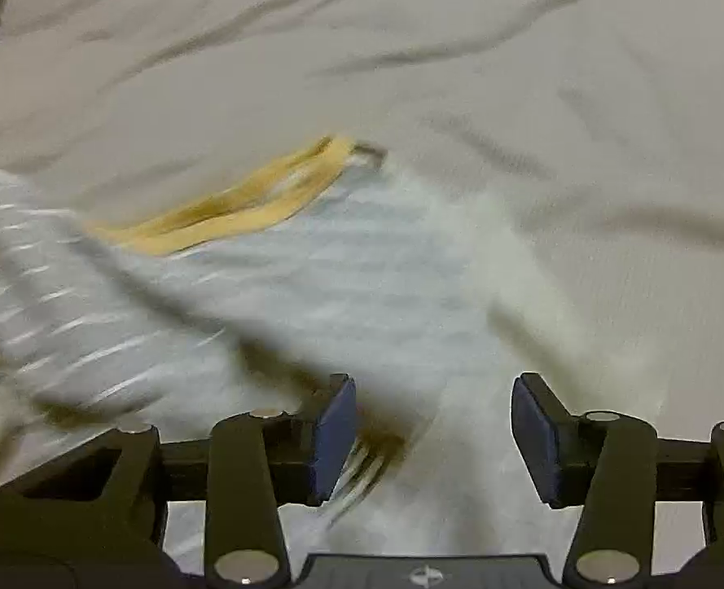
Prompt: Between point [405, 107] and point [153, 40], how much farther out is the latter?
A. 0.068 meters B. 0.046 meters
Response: A

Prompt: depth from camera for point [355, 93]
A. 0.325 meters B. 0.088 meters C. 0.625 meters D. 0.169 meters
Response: A

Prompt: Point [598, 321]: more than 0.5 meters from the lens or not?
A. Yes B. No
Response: B

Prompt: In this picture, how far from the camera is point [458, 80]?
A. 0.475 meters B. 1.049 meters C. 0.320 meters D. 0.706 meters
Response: C

